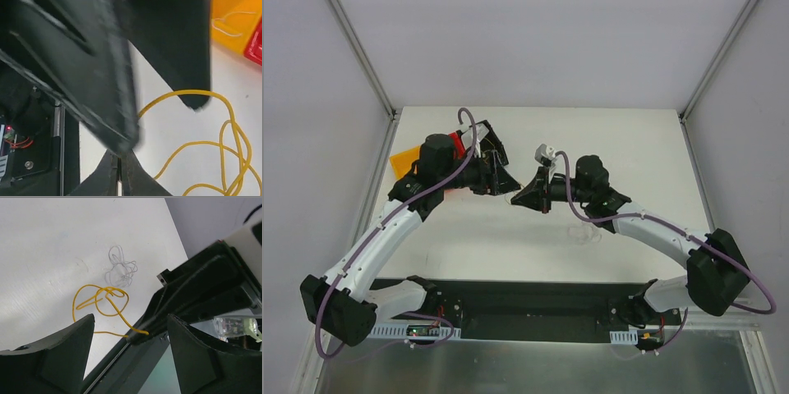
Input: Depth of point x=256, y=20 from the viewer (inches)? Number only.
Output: 16.7
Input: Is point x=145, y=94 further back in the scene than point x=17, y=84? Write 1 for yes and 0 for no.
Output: 1
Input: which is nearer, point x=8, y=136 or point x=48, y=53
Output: point x=48, y=53
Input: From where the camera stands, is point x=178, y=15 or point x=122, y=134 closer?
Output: point x=122, y=134
